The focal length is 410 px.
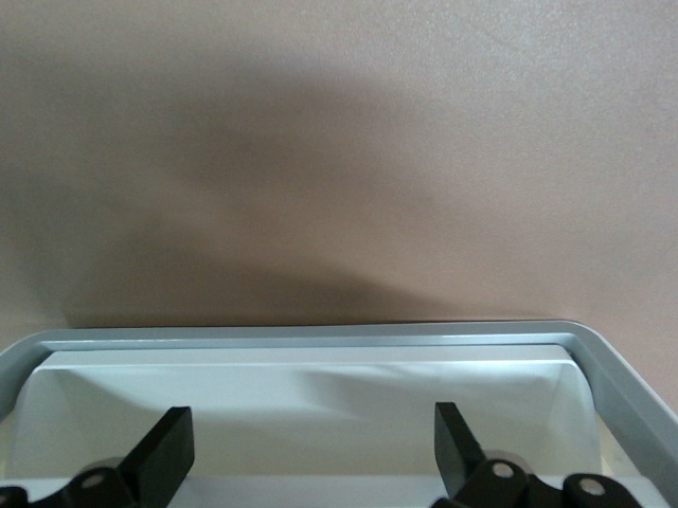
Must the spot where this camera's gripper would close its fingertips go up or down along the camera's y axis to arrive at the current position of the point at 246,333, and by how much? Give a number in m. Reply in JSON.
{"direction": "up", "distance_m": 0.026}

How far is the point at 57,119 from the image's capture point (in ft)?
0.547

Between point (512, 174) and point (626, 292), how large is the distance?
8.3 cm

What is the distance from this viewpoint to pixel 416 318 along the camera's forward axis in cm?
20.1

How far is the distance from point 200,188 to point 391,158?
8.2 cm

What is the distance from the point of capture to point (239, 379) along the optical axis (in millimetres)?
188

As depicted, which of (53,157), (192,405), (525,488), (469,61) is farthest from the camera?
(192,405)

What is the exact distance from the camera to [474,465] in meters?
0.112

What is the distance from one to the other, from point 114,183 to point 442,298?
0.157 meters

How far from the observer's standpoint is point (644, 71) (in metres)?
0.147

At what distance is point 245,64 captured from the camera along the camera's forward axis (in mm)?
153

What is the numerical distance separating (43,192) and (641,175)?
0.834 feet

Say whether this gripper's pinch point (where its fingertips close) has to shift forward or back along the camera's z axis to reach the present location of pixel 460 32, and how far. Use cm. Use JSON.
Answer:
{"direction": "back", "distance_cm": 1.9}

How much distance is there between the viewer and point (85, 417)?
20.3cm

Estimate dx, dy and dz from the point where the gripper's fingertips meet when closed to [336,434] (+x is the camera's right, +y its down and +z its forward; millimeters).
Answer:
(7, 22, 32)

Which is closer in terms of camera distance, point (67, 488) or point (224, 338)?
point (67, 488)

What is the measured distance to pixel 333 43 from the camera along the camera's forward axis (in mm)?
149

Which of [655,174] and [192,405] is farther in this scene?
[192,405]

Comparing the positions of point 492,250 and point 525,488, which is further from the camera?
point 492,250

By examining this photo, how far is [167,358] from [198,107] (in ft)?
0.374

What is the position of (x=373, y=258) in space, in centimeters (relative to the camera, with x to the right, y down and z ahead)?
(1.4, 0.0, 18.8)

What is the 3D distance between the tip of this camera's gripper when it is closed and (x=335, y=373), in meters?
0.023

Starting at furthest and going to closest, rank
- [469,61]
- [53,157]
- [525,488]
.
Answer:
[53,157], [469,61], [525,488]

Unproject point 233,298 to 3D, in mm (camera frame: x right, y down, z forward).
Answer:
(-53, 20, 202)

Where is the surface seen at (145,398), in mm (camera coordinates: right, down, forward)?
(-95, 67, 196)

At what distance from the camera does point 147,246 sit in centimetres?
19.1

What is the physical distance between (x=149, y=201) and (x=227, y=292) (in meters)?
0.055
